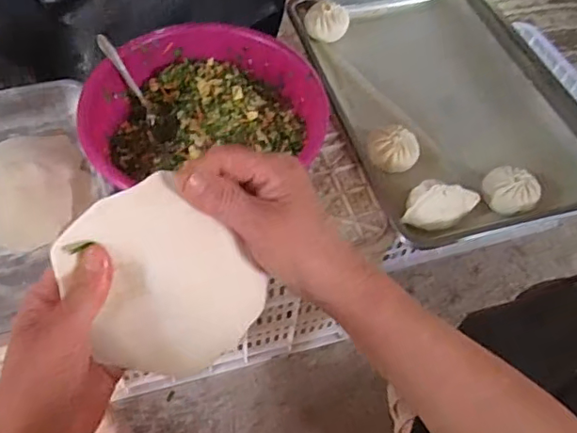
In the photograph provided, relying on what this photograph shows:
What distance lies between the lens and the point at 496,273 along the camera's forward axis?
1177mm

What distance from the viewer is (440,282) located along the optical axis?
3.517ft

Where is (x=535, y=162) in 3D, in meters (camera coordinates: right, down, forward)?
(0.448, -0.099, 1.008)

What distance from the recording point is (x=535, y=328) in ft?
1.786

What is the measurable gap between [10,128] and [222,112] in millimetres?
342

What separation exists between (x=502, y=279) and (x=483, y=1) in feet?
1.971

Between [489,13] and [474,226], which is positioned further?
[489,13]

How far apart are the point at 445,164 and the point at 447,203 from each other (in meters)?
0.120

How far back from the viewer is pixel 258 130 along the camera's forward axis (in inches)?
29.90

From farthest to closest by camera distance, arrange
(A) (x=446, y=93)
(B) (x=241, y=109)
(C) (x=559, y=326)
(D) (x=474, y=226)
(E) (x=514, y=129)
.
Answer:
(A) (x=446, y=93)
(E) (x=514, y=129)
(D) (x=474, y=226)
(B) (x=241, y=109)
(C) (x=559, y=326)

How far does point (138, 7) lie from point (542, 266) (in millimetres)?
972

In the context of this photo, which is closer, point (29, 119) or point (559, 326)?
point (559, 326)

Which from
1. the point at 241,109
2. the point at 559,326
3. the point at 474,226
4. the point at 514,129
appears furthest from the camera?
the point at 514,129

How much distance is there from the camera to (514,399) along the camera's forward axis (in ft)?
1.100

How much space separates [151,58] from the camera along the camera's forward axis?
32.47 inches

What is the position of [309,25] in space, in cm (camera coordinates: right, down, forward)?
(4.0, -37.4, 106.7)

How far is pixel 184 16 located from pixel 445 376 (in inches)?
31.76

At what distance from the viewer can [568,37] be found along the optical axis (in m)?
2.077

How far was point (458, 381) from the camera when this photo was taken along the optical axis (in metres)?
0.326

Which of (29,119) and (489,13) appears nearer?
(29,119)

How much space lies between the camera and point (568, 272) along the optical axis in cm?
117.7

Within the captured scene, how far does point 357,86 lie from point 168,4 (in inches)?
14.66

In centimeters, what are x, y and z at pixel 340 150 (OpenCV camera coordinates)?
(8.2, -10.5, 86.4)
